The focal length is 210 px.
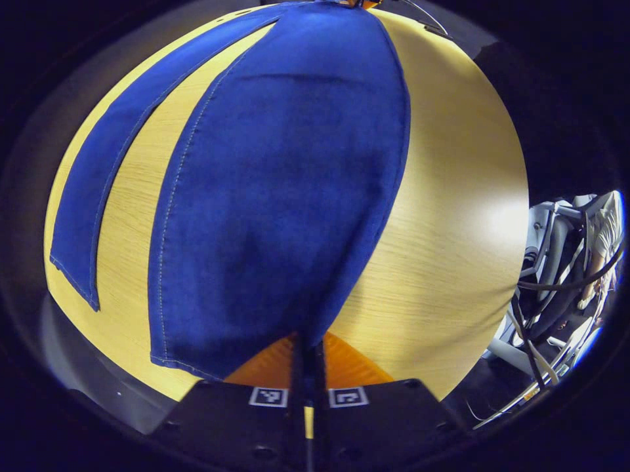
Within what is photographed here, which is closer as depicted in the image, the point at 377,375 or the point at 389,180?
the point at 377,375

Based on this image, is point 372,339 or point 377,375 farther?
point 372,339

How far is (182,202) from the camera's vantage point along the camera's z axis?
0.120 m

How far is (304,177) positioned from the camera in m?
0.123

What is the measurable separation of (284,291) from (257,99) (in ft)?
0.513

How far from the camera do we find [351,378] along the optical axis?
72mm

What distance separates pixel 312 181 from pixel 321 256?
5.2 cm

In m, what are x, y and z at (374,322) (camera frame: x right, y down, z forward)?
(0.042, 0.068, 0.130)

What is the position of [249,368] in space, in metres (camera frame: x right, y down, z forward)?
(-0.031, 0.074, 0.080)

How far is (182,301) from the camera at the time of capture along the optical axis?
11.9cm

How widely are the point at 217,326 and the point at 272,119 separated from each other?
0.166 m

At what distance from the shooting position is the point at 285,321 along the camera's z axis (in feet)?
0.408

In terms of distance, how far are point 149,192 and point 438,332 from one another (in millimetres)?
259

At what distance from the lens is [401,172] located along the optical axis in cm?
12.7

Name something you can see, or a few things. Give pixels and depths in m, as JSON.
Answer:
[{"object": "wooden table", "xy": [446, 229], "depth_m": 0.131}, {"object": "jeans", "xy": [283, 196], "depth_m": 0.122}]

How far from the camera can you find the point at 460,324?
0.424 ft

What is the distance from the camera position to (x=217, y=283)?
0.121 metres
